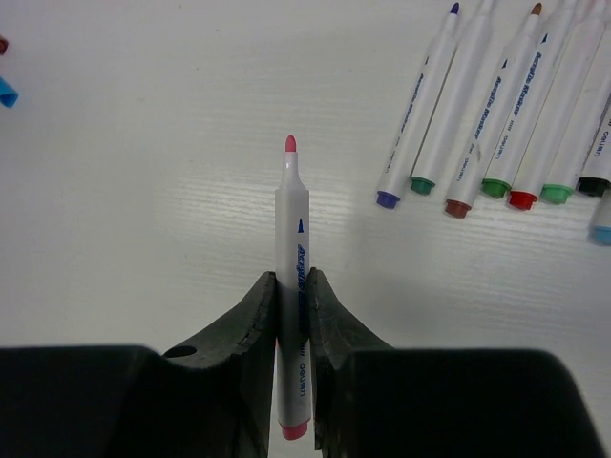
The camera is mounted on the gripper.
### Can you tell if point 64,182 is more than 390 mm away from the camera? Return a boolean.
False

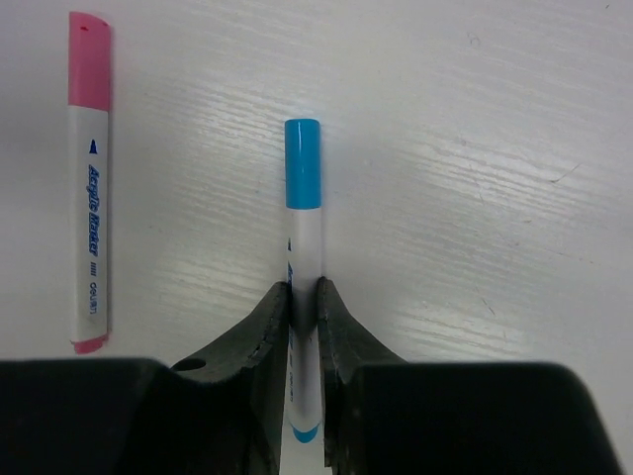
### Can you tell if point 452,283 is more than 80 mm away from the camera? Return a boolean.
True

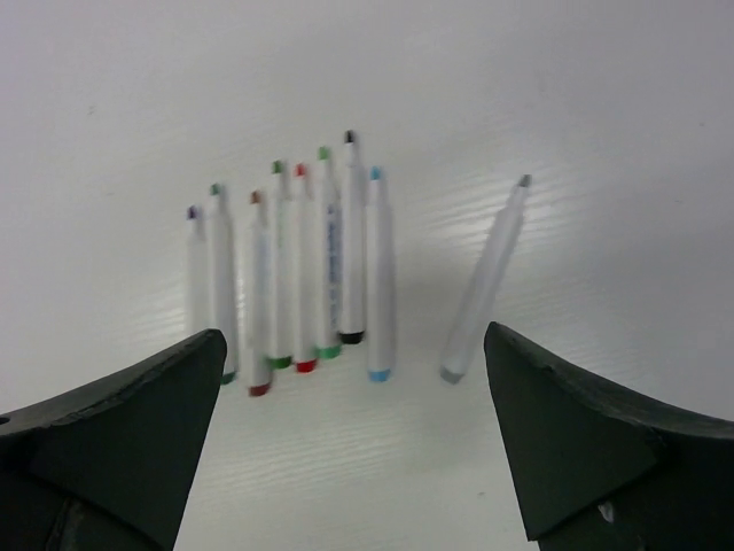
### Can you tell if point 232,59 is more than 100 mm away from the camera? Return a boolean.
True

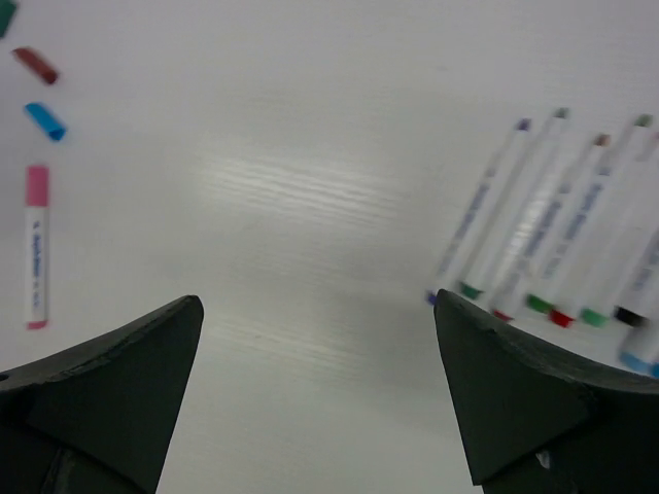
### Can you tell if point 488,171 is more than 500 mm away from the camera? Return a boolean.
False

